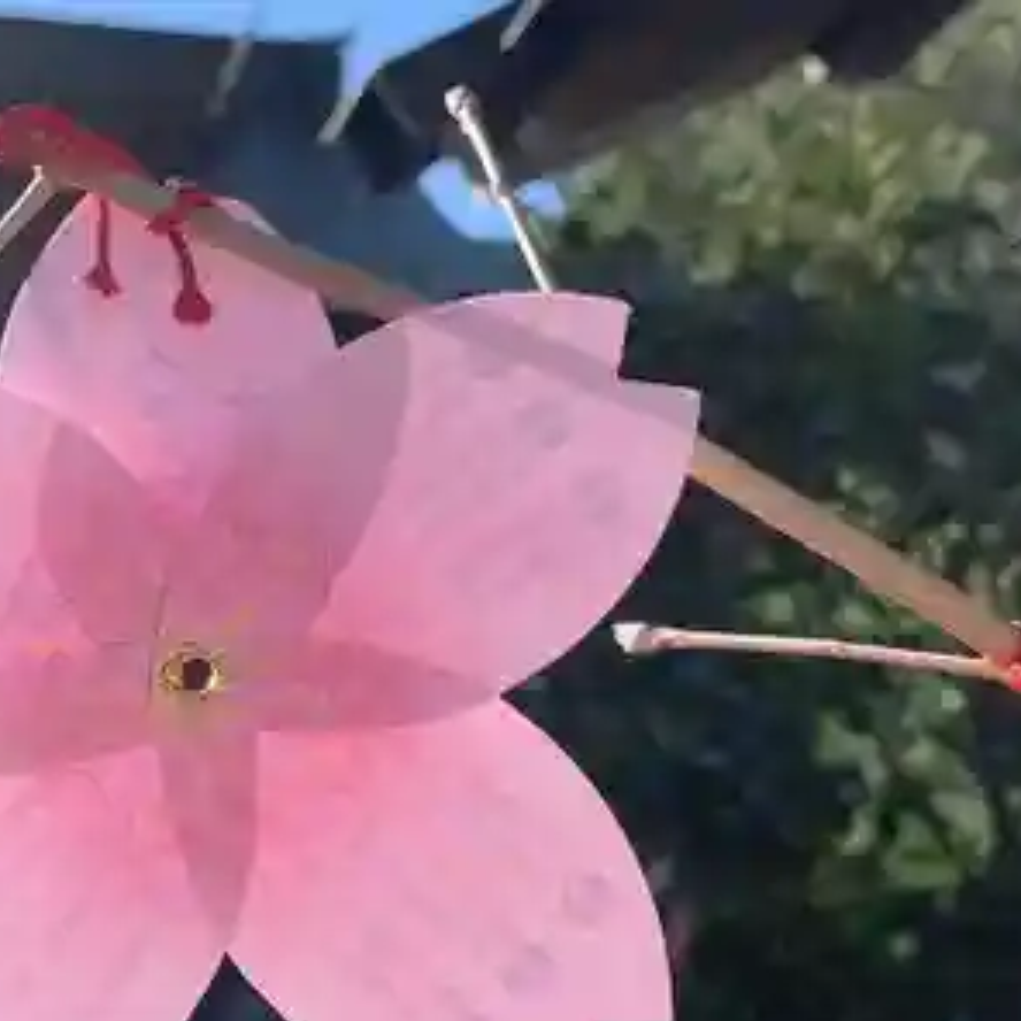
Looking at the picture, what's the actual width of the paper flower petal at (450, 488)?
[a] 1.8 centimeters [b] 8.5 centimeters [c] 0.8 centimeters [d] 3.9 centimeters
d
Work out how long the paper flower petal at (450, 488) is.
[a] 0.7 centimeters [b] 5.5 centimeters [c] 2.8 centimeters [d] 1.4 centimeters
b
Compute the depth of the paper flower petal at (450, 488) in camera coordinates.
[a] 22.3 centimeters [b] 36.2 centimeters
b
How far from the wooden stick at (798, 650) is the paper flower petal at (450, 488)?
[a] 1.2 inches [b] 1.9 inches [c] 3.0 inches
b
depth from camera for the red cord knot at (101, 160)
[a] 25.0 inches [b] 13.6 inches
b
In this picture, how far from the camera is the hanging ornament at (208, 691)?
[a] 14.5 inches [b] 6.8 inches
a
